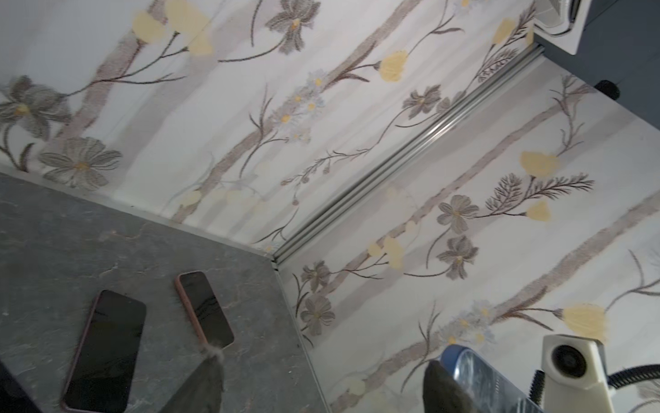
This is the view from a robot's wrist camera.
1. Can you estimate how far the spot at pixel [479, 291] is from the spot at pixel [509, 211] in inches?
7.8
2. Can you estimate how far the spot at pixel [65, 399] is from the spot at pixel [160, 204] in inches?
14.8
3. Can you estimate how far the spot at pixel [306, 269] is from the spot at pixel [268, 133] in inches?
18.0
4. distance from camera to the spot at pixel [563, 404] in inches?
9.2
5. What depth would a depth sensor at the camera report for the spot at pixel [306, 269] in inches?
37.8
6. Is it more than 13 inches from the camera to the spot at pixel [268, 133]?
Yes.
